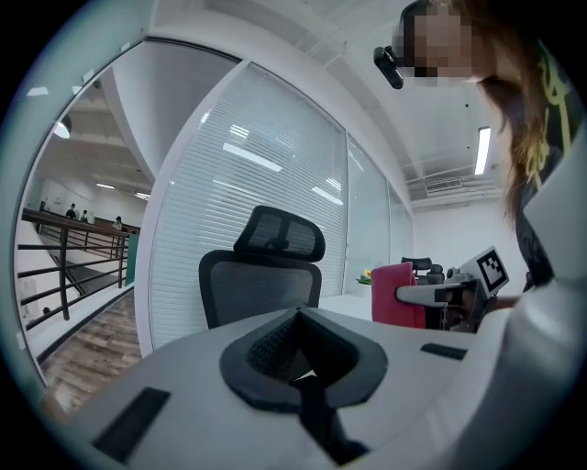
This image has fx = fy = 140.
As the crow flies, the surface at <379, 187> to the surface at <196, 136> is 190.7 centimetres.
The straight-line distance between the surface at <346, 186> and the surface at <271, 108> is 80.1 centimetres.
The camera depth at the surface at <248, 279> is 47.1 centimetres.
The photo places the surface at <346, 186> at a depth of 106.9 centimetres.
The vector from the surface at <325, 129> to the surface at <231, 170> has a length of 96.2 centimetres.
